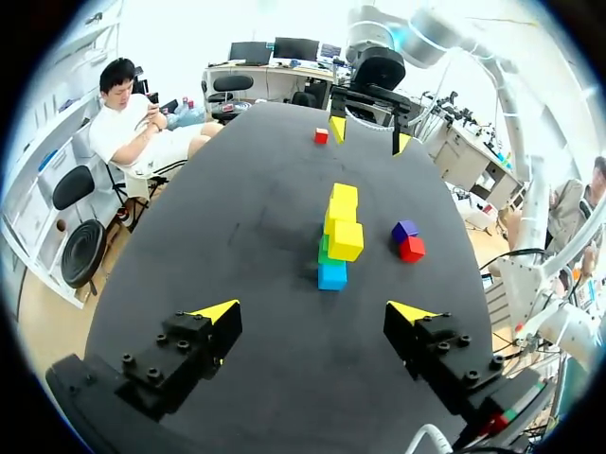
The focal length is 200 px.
**Question:** Give me the width of the blue cube seen at [331, 274], please. Use centimetres.
**Answer:** 3.4cm

**Question:** How far does the red cube seen at [411, 248] lie from the point of view of this shot in centimetres?
**Answer:** 28.4cm

